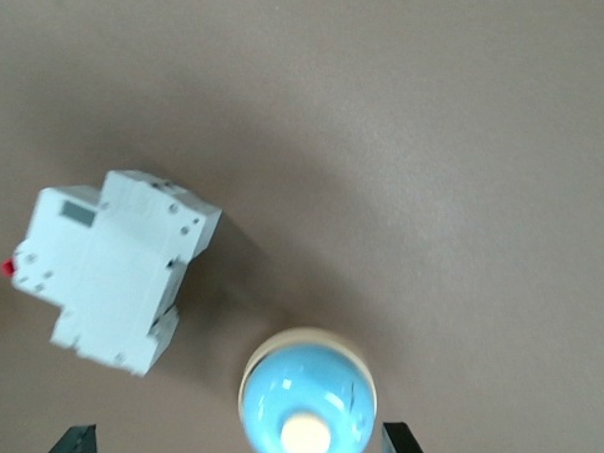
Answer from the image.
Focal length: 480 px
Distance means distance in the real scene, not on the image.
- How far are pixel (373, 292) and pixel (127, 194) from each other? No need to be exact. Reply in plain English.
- It's about 12 centimeters.
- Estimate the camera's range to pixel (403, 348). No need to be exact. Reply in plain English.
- Close to 23 centimeters.
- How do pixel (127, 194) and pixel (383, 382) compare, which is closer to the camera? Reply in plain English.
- Pixel (127, 194) is nearer.
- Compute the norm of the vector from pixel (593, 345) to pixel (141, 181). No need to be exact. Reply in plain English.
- ~21 centimeters
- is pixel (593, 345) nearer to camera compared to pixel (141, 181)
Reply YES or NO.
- NO
